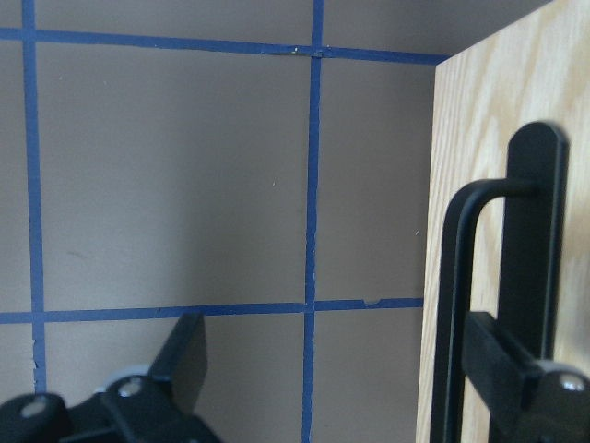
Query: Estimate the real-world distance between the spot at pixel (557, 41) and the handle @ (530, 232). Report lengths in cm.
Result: 9.2 cm
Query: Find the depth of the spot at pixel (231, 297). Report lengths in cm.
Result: 39.7 cm
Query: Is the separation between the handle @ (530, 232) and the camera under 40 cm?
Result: yes
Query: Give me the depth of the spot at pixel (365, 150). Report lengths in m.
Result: 0.404 m
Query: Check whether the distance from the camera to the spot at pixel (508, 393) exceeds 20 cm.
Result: no
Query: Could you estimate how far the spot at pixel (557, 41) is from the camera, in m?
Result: 0.205 m
